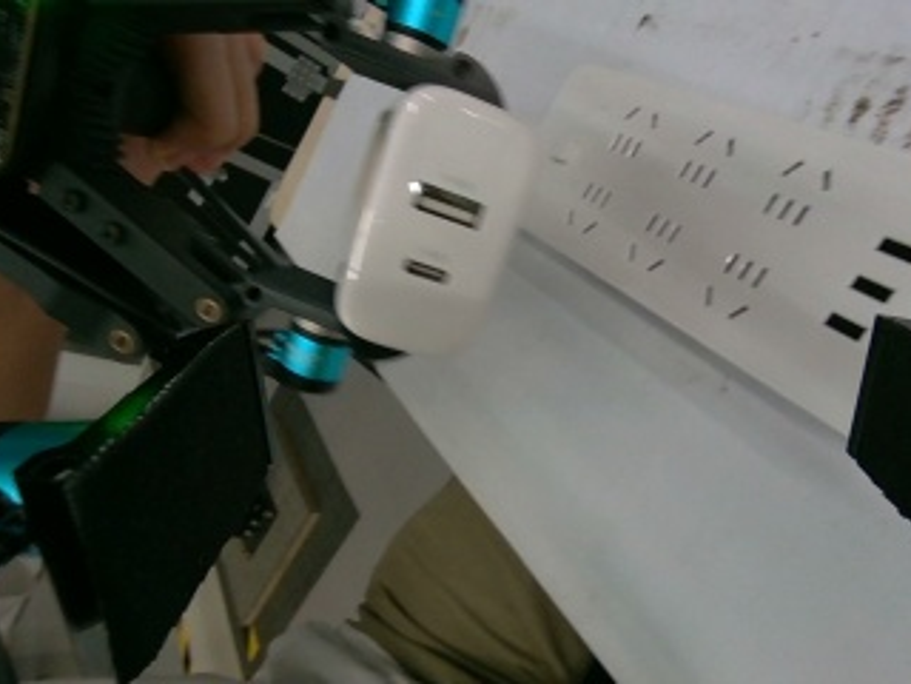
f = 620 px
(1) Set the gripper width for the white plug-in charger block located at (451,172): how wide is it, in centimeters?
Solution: 2.9
